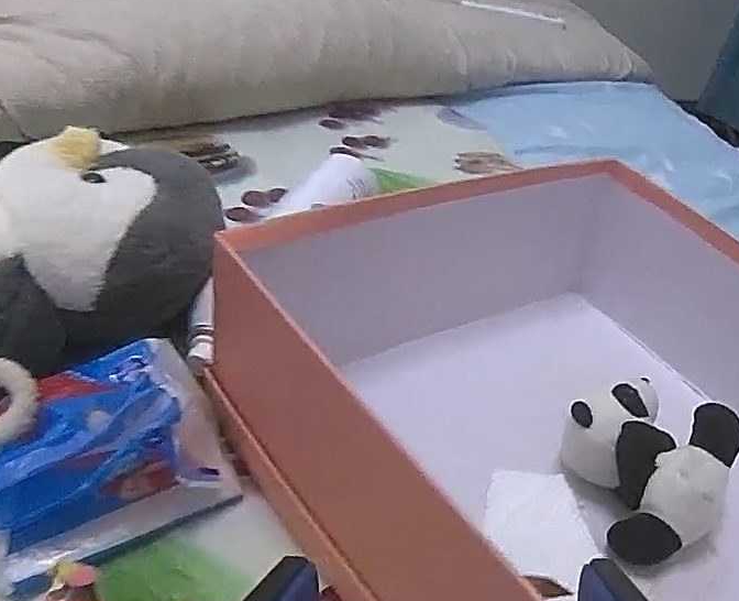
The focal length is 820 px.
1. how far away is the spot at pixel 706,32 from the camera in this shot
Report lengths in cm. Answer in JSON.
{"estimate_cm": 233.1}
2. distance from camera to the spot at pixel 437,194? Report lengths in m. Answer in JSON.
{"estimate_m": 0.489}
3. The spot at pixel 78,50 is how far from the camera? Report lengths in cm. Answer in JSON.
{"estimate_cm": 66.5}
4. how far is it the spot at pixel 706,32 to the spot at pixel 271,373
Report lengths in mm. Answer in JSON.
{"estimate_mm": 2390}
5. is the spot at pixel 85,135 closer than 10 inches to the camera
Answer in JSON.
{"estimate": false}
